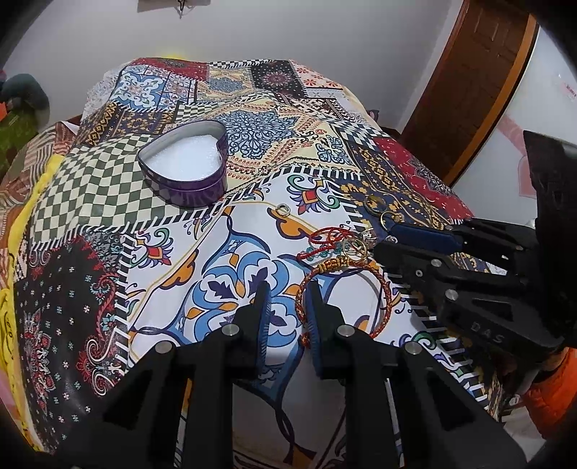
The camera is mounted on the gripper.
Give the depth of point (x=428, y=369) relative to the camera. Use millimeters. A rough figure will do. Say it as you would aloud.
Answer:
forty-nine millimetres
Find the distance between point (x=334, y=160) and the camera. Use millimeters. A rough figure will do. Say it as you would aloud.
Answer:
two hundred thirty-two millimetres
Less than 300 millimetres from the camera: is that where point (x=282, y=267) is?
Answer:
yes
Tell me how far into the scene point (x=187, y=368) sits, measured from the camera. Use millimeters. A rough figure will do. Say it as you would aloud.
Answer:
sixty-three millimetres
